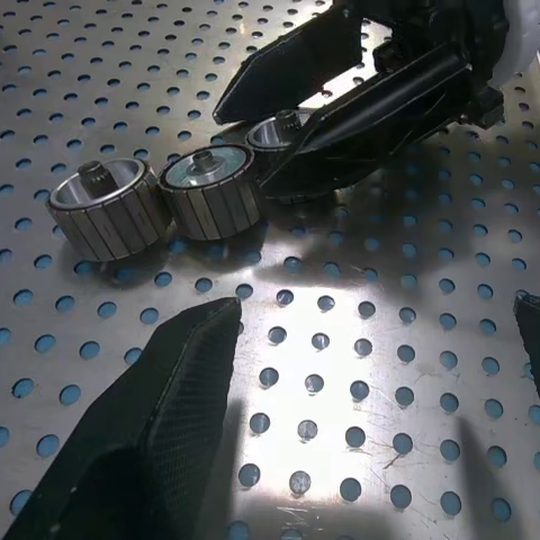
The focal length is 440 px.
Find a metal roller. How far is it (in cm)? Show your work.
Location: (109, 210)
Endpoints: (67, 237), (155, 179)
Size in pixels = √((155 − 67)² + (237 − 179)²) = 105 px
True size ≈ 3.5 cm
Depth = focal length × true size ÷ size in pixels = 440 × 3.5 ÷ 105 = 14.7 cm
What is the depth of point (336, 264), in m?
0.169
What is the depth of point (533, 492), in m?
0.128
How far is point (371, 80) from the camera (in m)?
0.147
